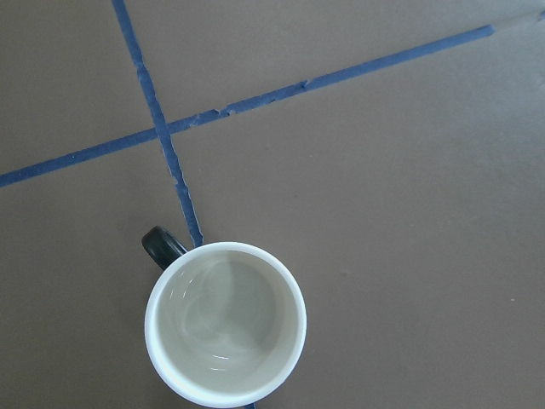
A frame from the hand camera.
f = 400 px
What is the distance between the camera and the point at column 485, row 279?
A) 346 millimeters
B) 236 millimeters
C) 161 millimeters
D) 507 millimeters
A
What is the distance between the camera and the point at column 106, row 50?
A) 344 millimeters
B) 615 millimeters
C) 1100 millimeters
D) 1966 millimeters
A
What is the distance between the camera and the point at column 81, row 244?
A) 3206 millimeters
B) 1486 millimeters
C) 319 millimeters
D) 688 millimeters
C
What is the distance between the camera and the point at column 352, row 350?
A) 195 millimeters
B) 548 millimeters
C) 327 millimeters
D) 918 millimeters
C
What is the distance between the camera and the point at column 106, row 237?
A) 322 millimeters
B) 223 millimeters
A
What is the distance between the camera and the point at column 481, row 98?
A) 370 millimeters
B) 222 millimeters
A
